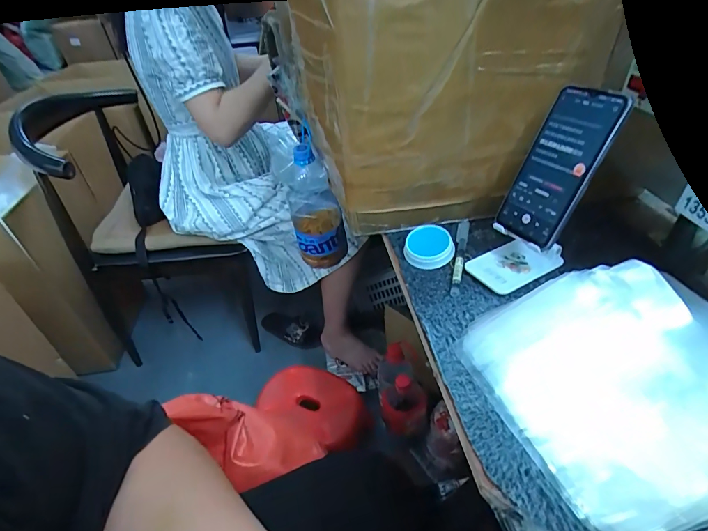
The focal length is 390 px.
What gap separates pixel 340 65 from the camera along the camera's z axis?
433 mm

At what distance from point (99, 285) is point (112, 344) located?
0.198 metres

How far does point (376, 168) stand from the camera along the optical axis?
492 millimetres

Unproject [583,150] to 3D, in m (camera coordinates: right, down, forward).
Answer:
(0.229, -0.114, 0.392)

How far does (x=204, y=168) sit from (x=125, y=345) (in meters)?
0.583

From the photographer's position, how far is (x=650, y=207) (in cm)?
44.5

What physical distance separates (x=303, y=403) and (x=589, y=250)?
28.12 inches

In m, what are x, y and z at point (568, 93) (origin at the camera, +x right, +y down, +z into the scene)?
(0.218, -0.175, 0.401)

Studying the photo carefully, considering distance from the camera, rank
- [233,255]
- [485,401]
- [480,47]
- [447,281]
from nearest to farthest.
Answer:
[485,401] → [480,47] → [447,281] → [233,255]

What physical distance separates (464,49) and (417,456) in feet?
2.626

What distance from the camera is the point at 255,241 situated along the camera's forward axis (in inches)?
40.22

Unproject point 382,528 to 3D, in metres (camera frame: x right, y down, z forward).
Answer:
(0.041, 0.375, 0.562)

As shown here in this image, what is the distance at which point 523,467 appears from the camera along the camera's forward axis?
1.013 feet

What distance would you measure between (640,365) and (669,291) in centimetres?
8.3

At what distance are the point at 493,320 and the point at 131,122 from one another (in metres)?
1.612

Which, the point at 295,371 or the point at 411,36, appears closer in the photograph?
the point at 411,36

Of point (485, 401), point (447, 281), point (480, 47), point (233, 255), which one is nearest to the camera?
point (485, 401)

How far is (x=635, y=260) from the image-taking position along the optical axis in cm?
39.5

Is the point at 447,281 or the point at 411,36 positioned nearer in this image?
the point at 411,36

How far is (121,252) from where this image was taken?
1021 millimetres

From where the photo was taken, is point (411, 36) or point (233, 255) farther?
point (233, 255)

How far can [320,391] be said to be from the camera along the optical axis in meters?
0.964

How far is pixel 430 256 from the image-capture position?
1.582 ft
